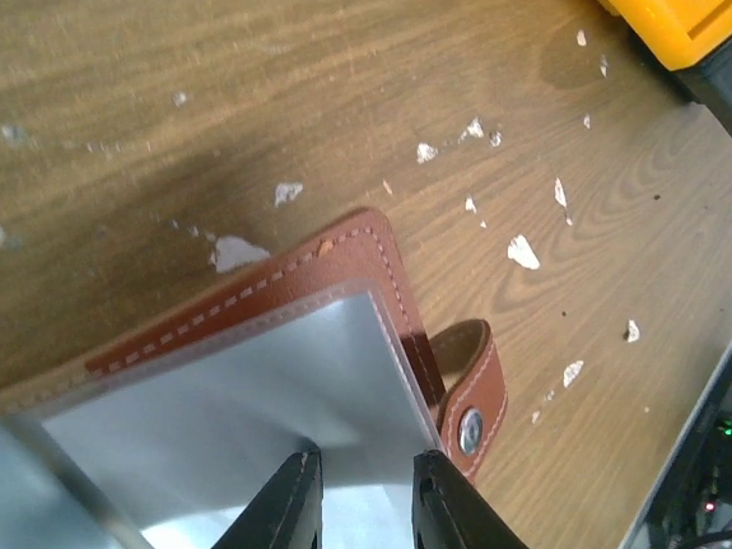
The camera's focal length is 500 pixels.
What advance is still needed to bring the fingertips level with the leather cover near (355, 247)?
0.023 metres
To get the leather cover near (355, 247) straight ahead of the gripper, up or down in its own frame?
up
